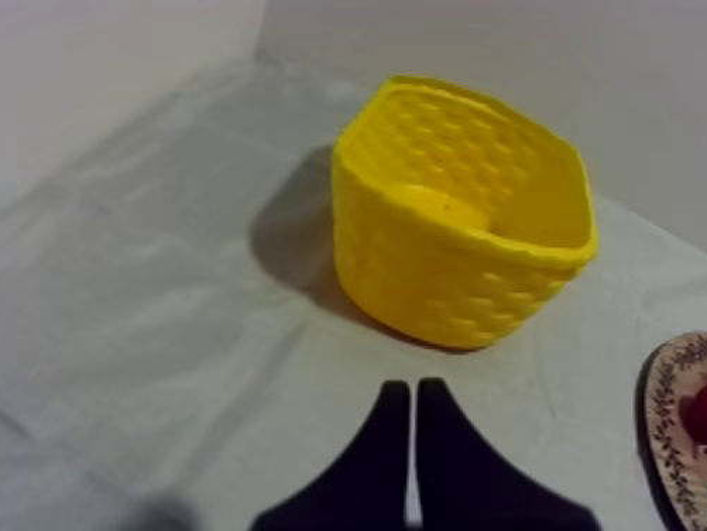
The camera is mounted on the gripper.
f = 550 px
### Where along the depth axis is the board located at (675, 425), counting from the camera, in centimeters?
Roughly 35.4 cm from the viewpoint.

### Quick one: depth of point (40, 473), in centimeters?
Somewhere near 25.4 cm.

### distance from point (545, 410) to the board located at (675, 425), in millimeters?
Straight line: 116 mm.

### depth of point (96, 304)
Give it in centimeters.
Close to 35.4 cm.

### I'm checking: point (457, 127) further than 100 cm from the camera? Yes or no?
No

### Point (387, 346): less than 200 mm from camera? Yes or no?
No

